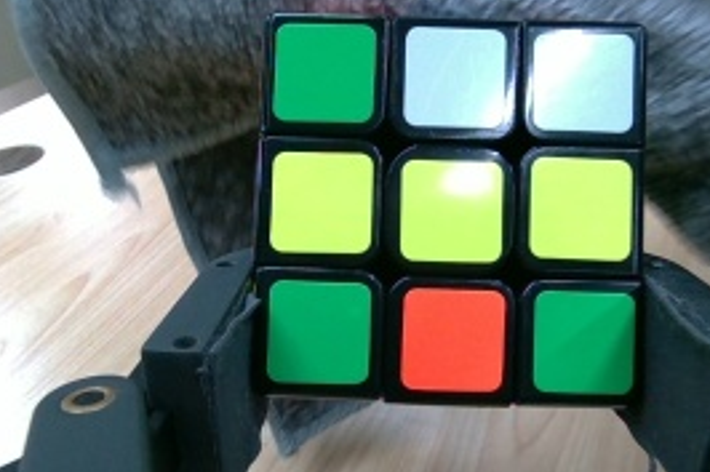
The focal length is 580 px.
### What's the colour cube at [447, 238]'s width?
6 cm

